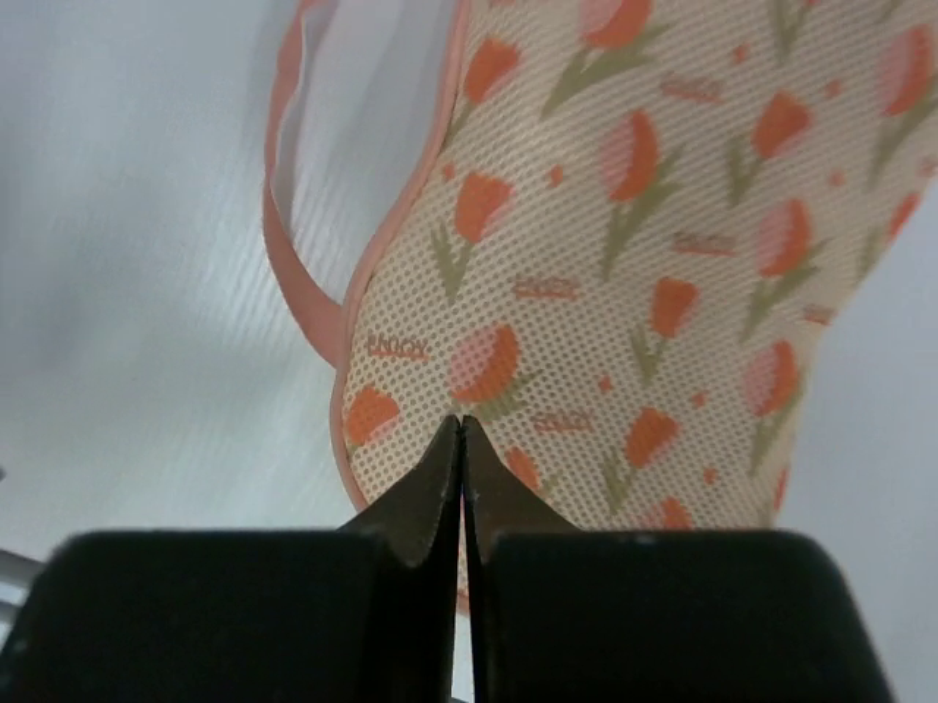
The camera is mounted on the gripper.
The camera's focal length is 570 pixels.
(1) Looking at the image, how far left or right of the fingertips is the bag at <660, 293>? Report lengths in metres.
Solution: 0.07 to the right
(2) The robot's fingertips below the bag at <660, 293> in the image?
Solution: yes
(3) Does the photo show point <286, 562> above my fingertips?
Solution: no
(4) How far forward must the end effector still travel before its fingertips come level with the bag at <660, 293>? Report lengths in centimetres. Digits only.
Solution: 6
